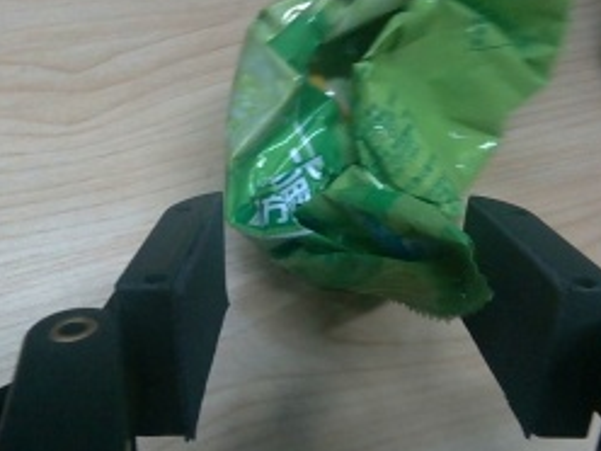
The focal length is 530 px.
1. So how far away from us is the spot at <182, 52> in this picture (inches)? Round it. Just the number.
8
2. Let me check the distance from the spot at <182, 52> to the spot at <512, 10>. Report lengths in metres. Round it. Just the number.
0.11
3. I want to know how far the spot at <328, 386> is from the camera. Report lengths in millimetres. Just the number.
133
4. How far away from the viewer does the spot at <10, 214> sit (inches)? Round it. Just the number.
6
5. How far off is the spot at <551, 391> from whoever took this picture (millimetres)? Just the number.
79
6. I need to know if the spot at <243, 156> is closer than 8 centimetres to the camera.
No.
